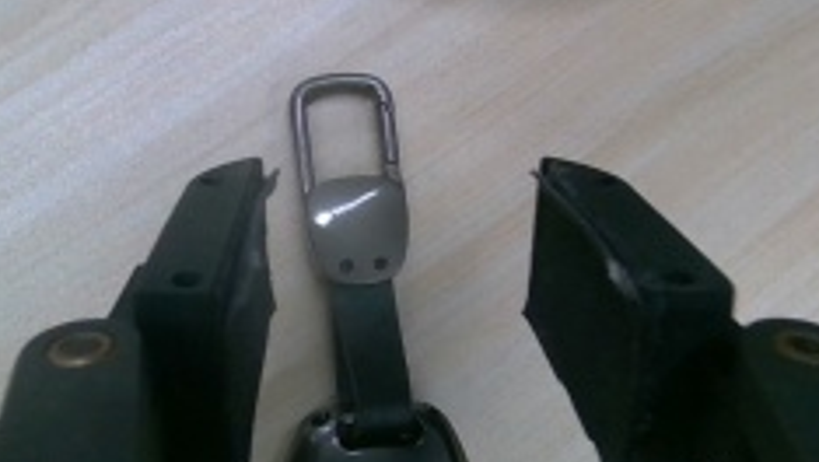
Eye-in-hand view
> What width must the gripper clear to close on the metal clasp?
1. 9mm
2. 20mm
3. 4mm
2
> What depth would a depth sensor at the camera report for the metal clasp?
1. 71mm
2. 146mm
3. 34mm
2
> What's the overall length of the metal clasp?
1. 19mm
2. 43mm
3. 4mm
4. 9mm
2
